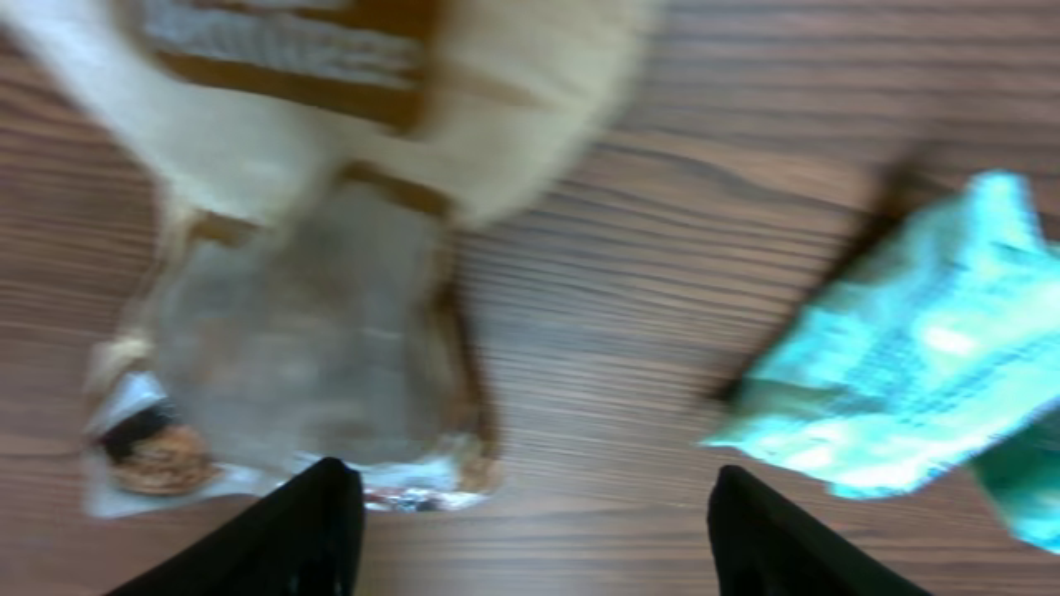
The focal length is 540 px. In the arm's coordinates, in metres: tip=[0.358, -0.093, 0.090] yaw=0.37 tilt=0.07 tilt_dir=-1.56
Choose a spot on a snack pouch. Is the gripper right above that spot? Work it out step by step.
Snack pouch: at (906, 374)
Where the gripper would land: (537, 256)
Gap right in the image: about 0.113 m
Gap up in the image: about -0.022 m
Image right, in the arm's axes = (cos(yaw), sin(yaw)) = (cos(0.37), sin(0.37)) = (0.932, 0.362)
Image up, in the arm's axes = (-sin(yaw), cos(yaw)) = (-0.362, 0.932)
Move = gap right * image right + gap up * image up = 0.113 * (0.932, 0.362) + (-0.022) * (-0.362, 0.932) = (0.113, 0.020) m
Target = tip + move = (0.358, -0.093) + (0.113, 0.020) = (0.471, -0.073) m
Distance to move = sqrt(0.113^2 + 0.020^2) = 0.115 m
Lined up (within 0.02 m)? 0.115 >= 0.02, so no
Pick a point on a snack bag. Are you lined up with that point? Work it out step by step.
Snack bag: at (343, 126)
Where the gripper would land: (537, 256)
Gap right in the image: about -0.040 m
Gap up in the image: about 0.053 m
Image right, in the arm's axes = (cos(yaw), sin(yaw)) = (cos(0.37), sin(0.37)) = (0.932, 0.362)
Image up, in the arm's axes = (-sin(yaw), cos(yaw)) = (-0.362, 0.932)
Move = gap right * image right + gap up * image up = -0.040 * (0.932, 0.362) + 0.053 * (-0.362, 0.932) = (-0.056, 0.035) m
Target = tip + move = (0.358, -0.093) + (-0.056, 0.035) = (0.302, -0.058) m
Distance to move = sqrt((-0.056)^2 + 0.035^2) = 0.066 m
Lined up (within 0.02 m)? 0.066 >= 0.02, so no
